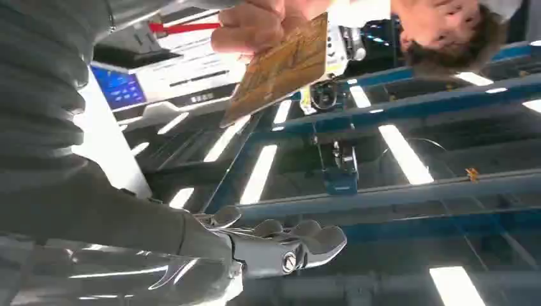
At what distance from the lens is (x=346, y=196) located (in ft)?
7.47

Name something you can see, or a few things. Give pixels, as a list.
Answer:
- gold card (281, 66)
